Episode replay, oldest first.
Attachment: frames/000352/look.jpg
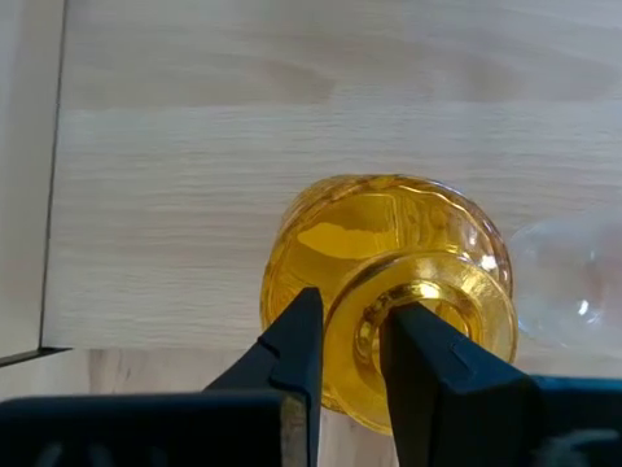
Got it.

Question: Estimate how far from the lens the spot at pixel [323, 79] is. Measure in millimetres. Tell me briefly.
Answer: Approximately 220 millimetres.

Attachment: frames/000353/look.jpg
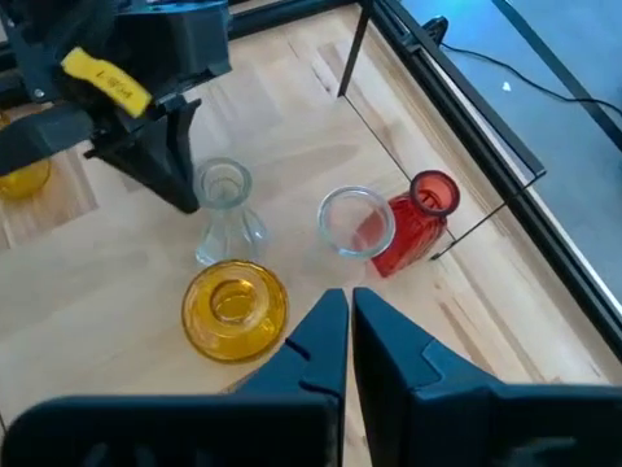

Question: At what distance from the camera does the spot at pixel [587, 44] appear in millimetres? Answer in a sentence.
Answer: The camera is 1855 millimetres from the spot at pixel [587, 44].

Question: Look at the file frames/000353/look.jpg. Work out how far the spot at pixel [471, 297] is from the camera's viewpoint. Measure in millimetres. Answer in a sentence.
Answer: That's 441 millimetres.

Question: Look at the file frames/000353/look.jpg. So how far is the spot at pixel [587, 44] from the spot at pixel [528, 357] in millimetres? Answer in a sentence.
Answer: It's about 1996 millimetres.

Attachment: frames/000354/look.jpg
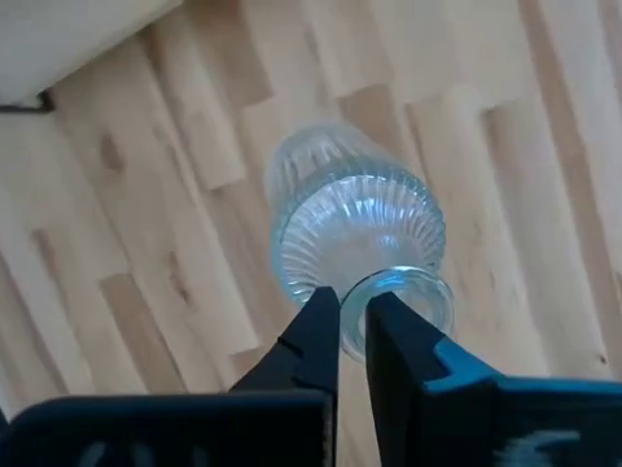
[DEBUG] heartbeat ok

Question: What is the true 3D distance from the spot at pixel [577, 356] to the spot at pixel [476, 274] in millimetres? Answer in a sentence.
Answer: I get 102 millimetres.

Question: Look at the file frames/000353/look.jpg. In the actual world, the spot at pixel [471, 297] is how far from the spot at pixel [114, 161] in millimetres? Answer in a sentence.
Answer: It comes to 358 millimetres.

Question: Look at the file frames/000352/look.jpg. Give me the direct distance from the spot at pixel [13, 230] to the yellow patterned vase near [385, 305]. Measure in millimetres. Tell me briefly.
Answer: 269 millimetres or so.

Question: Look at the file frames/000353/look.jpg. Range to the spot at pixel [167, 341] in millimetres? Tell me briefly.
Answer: Depth: 346 millimetres.

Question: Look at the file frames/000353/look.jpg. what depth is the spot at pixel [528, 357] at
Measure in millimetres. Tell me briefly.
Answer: 424 millimetres from the camera.

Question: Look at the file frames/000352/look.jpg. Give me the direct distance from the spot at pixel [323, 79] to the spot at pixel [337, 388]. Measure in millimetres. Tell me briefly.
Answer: 168 millimetres

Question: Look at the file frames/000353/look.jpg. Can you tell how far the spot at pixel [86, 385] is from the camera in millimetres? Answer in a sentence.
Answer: I'd say 326 millimetres.

